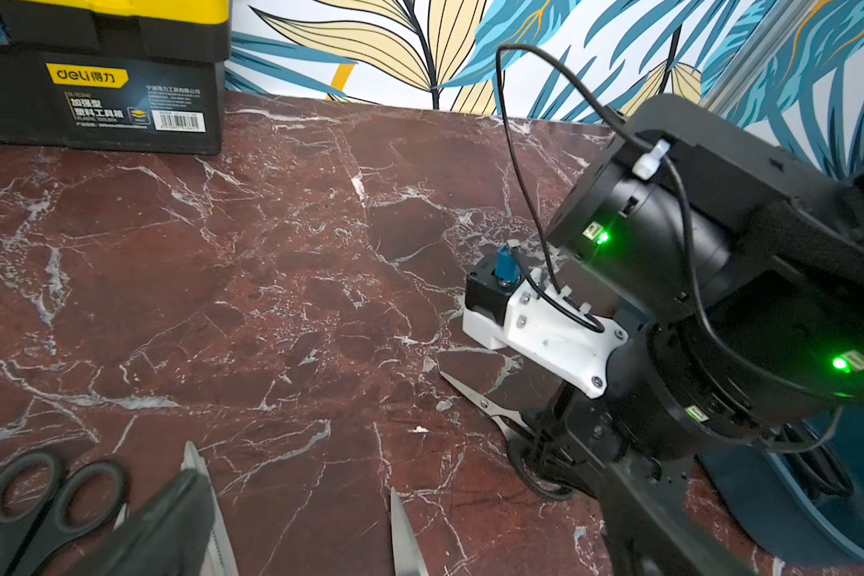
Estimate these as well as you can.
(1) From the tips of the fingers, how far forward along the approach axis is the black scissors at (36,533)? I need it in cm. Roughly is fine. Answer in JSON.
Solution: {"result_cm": 6}
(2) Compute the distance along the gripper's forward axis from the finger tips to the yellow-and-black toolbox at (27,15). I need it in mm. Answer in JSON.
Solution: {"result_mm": 260}
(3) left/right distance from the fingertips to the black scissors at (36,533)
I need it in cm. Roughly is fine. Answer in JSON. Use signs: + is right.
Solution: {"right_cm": -19}
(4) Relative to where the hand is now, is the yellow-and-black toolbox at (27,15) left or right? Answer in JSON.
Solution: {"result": "left"}
